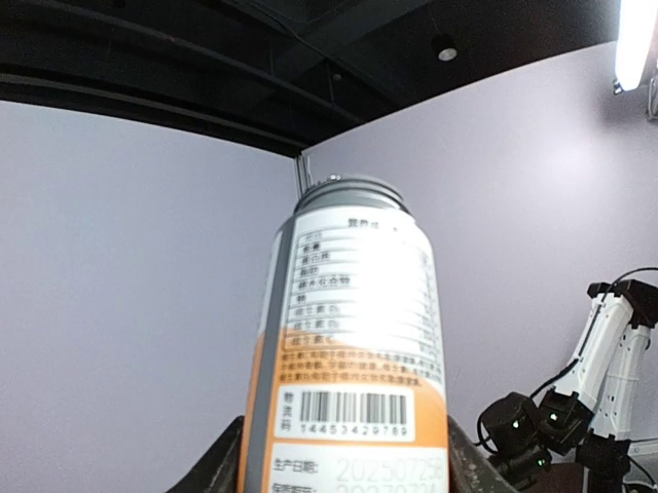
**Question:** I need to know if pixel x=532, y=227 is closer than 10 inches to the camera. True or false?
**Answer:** false

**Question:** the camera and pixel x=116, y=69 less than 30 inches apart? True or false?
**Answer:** false

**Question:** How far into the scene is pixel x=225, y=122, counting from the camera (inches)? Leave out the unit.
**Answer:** 109.4

